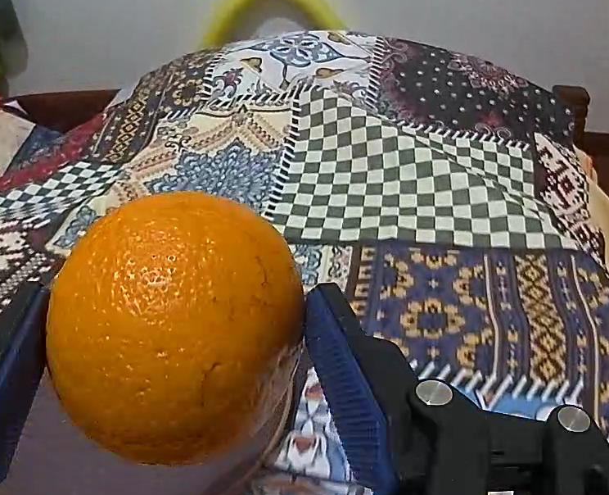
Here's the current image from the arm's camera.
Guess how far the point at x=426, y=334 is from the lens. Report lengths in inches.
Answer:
approx. 11.9 inches
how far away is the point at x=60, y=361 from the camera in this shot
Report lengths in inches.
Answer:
approx. 3.6 inches
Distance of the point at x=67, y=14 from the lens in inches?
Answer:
approx. 53.8 inches
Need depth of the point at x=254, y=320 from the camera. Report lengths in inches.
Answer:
approx. 3.8 inches
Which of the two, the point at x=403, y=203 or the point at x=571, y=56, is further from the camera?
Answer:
the point at x=571, y=56
